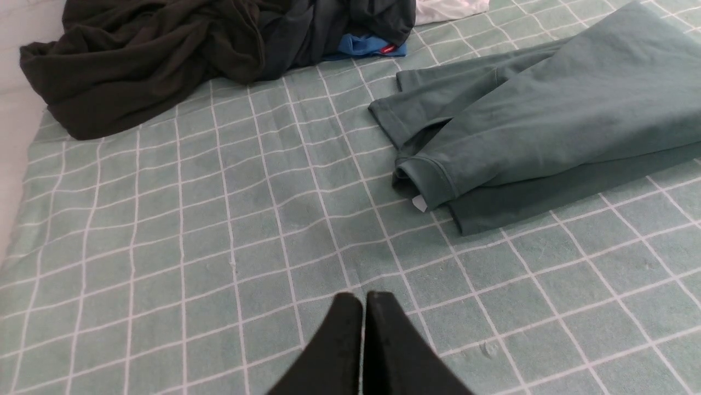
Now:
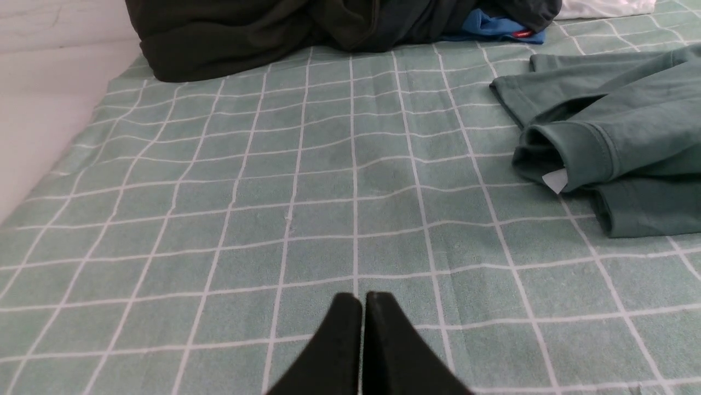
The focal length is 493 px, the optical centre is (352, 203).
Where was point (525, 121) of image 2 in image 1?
[398, 142]
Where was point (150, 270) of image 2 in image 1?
[134, 331]
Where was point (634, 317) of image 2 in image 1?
[480, 294]
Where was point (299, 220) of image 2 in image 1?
[241, 263]
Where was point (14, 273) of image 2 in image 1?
[18, 358]
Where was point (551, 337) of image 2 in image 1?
[430, 320]
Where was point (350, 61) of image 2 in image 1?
[249, 96]
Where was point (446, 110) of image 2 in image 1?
[337, 137]
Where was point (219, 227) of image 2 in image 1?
[178, 282]
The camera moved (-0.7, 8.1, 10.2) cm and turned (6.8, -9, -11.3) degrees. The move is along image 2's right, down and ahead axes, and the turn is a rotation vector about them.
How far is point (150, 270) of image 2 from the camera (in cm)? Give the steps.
In image 1: (134, 331)
Lens distortion: small
With the camera's turn undone = (134, 331) rotated by (-6.8, 9, 11.3) degrees = (190, 348)
Parallax in y = 348 - 270 = 78 px
Pixels from centre = 348 - 203 = 145 px
Depth = (focal length * move down - pixels from centre * move ahead) / parallax = (493 * 8.1 - 145 * 10.2) / 78 = (3993.3 - 1479) / 78 = 2514.3 / 78 = 32.2 cm
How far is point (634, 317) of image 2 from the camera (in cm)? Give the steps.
In image 1: (480, 294)
Lens distortion: small
With the camera's turn undone = (480, 294) rotated by (-6.8, 9, 11.3) degrees = (544, 396)
Parallax in x = 544 - 634 = -90 px
Pixels from centre = 544 - 352 = 192 px
Depth = (focal length * move right - pixels from centre * move ahead) / parallax = (493 * (-0.7) - 192 * 10.2) / (-90) = (-345.1 - 1958.4) / (-90) = -2303.5 / (-90) = 25.6 cm
